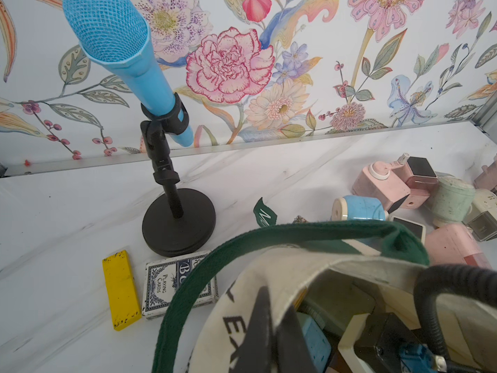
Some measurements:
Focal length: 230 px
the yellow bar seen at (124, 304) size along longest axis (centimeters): 9.2
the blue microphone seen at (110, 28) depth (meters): 0.155
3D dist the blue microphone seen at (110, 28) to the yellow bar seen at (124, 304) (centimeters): 29.6
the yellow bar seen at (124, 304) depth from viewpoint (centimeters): 29.4
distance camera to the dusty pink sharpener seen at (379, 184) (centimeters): 39.3
